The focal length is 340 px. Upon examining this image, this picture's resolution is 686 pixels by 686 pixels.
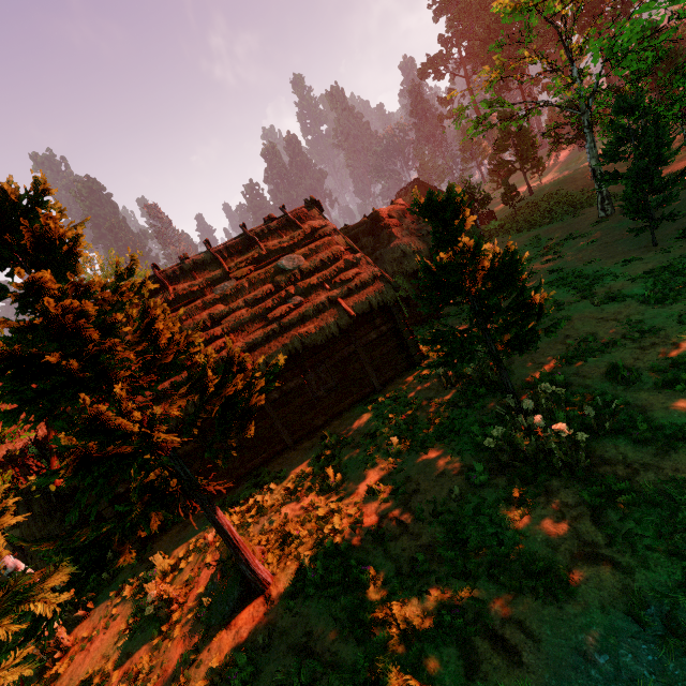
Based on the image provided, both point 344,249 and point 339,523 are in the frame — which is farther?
point 344,249

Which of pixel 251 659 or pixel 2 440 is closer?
pixel 251 659

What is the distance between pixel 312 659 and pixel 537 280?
18.0m

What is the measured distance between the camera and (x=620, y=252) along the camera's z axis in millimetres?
15836

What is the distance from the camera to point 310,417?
42.3 ft

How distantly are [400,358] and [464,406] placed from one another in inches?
156

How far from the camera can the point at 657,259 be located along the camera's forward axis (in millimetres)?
13438

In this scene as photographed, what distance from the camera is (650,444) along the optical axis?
6633mm

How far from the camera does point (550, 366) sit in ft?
34.5

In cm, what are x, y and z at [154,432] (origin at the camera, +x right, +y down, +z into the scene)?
(-286, 136, 521)

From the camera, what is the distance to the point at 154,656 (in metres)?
7.19

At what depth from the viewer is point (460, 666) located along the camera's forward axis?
15.7 ft

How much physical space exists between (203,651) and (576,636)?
250 inches

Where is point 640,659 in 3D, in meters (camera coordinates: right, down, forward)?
(3.57, 3.80, 4.11)

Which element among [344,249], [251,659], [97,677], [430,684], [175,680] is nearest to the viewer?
[430,684]

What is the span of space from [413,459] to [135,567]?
9007mm

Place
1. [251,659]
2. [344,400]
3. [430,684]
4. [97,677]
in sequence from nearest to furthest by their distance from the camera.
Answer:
1. [430,684]
2. [251,659]
3. [97,677]
4. [344,400]

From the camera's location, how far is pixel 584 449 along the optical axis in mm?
7227

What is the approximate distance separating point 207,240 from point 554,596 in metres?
15.2

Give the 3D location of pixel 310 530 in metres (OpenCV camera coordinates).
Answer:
(-0.77, 4.39, 8.05)

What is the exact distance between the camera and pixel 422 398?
1185 cm

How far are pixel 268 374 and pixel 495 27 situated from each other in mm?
63482

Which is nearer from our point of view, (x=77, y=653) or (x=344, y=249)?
(x=77, y=653)
